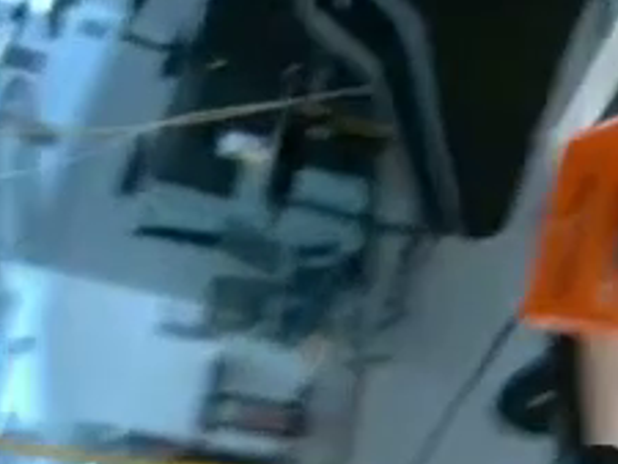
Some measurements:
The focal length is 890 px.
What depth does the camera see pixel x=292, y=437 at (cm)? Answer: 497.4 cm
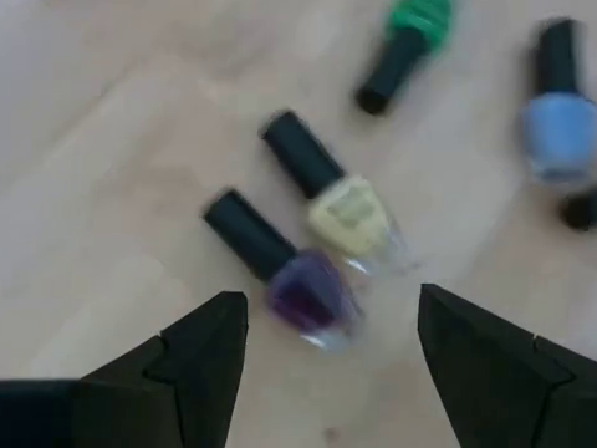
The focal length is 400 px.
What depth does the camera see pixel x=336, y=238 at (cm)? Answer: 13.7 cm
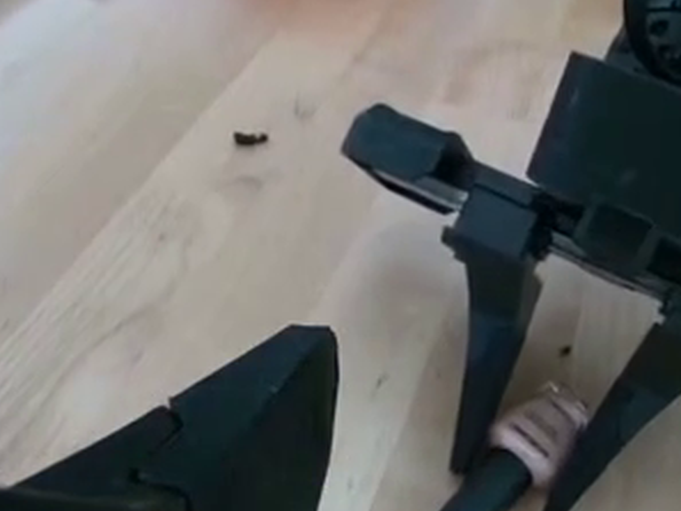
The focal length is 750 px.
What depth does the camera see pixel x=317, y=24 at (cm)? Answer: 39.7 cm
